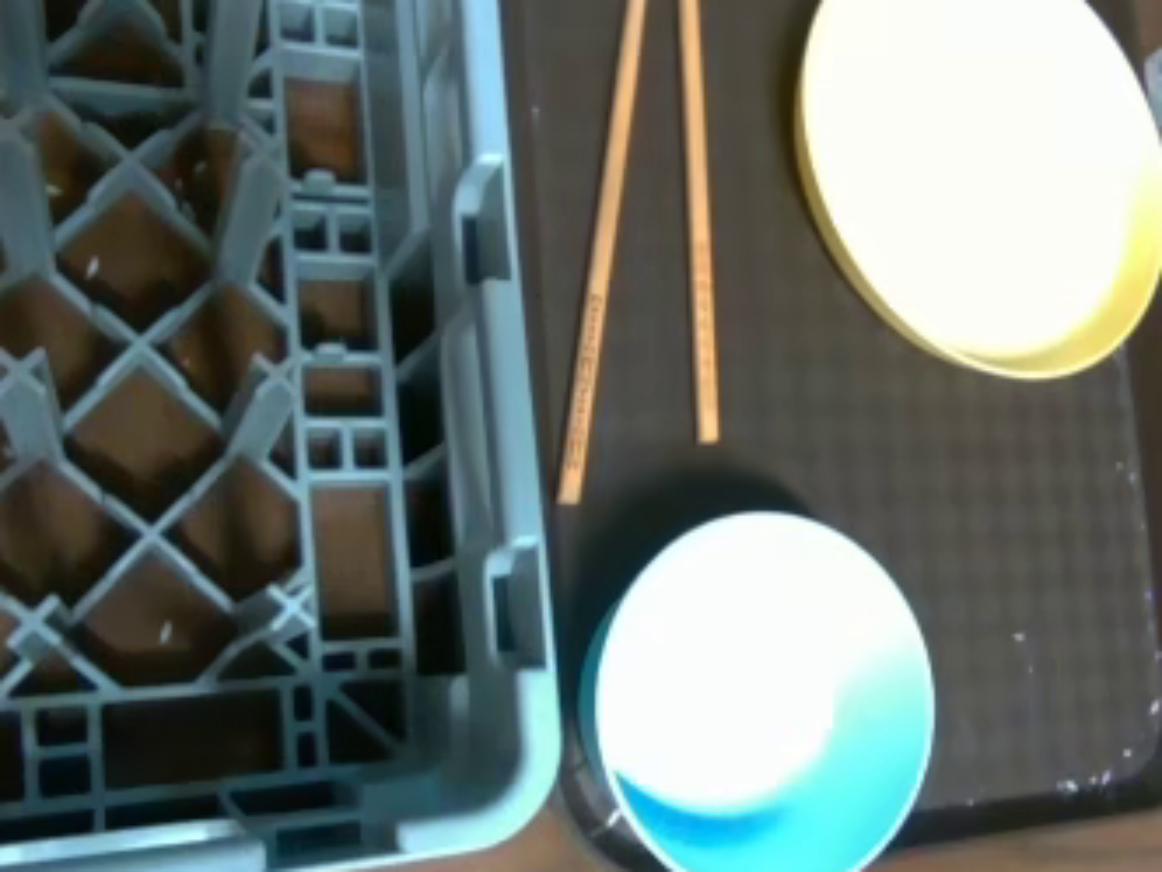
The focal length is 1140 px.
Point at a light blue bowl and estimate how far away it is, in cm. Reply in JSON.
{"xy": [761, 684], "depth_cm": 39.8}
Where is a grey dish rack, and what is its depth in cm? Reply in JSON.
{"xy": [201, 506], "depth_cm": 33.0}
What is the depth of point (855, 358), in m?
0.435
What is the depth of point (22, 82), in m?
0.311
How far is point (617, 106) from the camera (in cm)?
40.2
